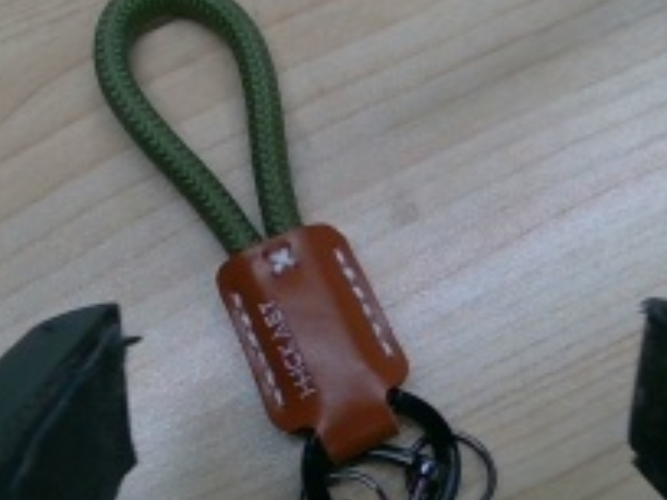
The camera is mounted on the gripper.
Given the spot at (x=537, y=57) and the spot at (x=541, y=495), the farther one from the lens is the spot at (x=537, y=57).
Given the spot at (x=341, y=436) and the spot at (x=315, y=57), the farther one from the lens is the spot at (x=315, y=57).
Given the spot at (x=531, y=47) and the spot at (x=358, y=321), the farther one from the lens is the spot at (x=531, y=47).
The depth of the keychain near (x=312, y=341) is 12.1 cm.
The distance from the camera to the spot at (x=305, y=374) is 11.9 cm.
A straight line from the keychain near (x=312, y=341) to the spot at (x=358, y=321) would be 0.9 cm long.
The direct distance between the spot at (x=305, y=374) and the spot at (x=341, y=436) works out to 1.2 cm.
